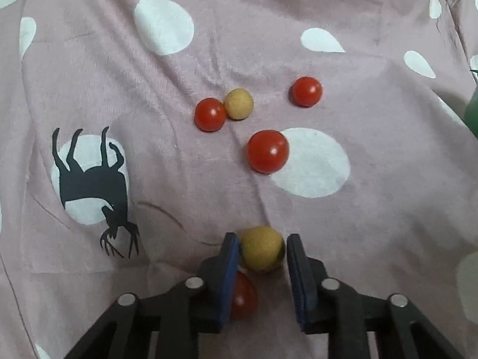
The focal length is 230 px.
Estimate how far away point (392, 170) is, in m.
0.17
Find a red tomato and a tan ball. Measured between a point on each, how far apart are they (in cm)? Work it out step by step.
Red tomato: pixel (268, 148), depth: about 15.1 cm
Tan ball: pixel (239, 104), depth: about 18.3 cm
Difference in the image plane: about 4.9 cm
Depth difference = 18.3 - 15.1 = 3.2 cm
Total distance = sqrt(difference in the image plane^2 + depth difference^2) = sqrt(4.9^2 + 3.2^2) = 5.9 cm
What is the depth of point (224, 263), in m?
0.09
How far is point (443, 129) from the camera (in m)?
0.17
